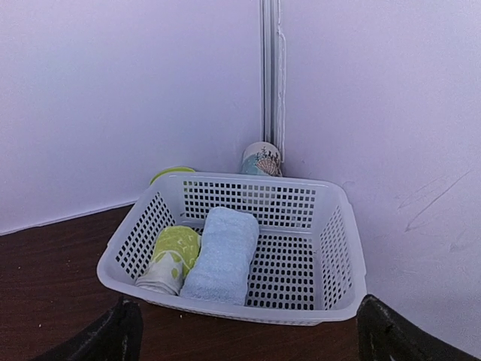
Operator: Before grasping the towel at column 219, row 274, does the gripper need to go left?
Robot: Yep.
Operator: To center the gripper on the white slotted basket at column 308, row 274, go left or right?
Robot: right
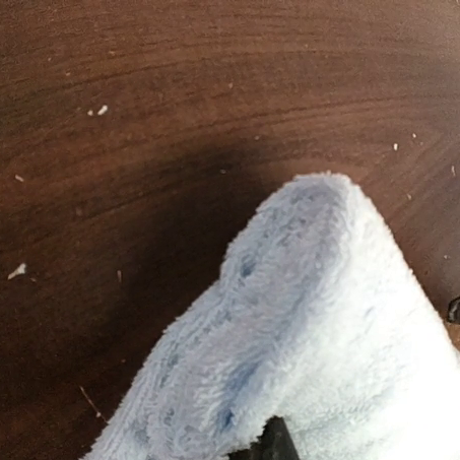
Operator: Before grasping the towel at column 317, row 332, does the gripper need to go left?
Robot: Nope.
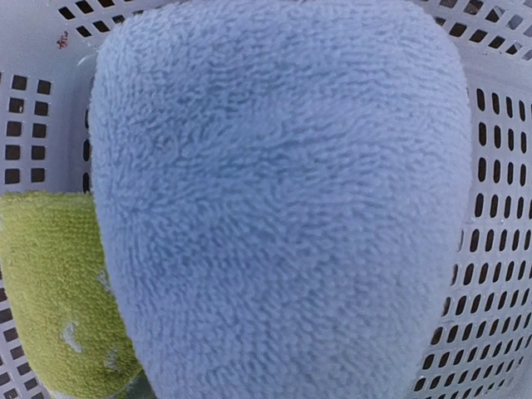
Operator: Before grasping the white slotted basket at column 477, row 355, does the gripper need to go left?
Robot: Nope.
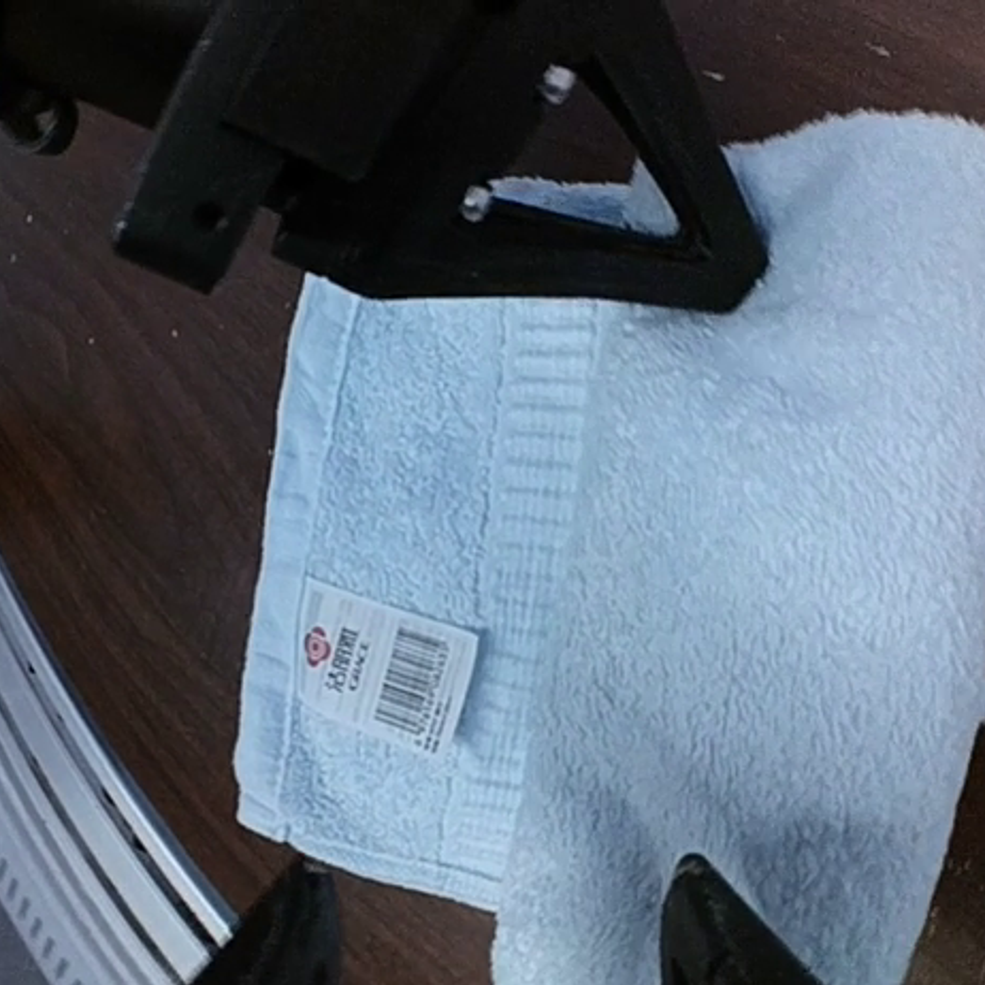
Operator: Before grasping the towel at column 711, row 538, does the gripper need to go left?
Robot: Nope.
